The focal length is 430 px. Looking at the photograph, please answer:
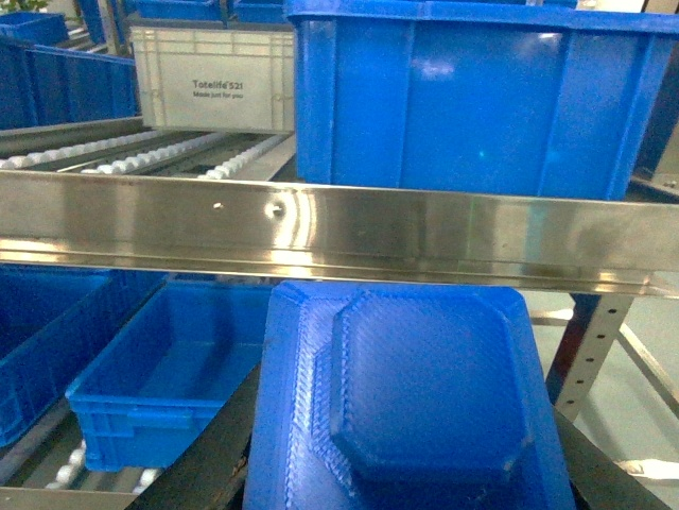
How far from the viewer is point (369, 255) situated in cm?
42.8

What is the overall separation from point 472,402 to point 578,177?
414 mm

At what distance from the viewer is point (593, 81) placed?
1.220 feet

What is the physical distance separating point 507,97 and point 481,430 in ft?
1.252

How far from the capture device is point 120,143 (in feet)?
2.790

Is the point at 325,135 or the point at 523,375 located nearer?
the point at 523,375

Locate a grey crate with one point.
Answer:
[213, 74]

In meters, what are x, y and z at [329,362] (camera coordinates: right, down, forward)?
(-0.003, 0.014, 0.064)

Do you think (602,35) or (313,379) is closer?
(313,379)

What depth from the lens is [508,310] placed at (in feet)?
0.225

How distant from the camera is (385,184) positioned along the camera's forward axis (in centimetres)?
41.5

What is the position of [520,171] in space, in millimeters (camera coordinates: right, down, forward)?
(162, -90, 407)

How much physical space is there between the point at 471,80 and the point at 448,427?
37.5 centimetres

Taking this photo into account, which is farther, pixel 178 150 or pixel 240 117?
pixel 240 117

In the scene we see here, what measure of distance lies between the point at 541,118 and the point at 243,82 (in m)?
0.788

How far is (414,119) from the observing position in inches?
15.28

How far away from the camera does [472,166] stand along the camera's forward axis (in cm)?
40.6

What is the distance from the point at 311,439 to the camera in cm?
6.1
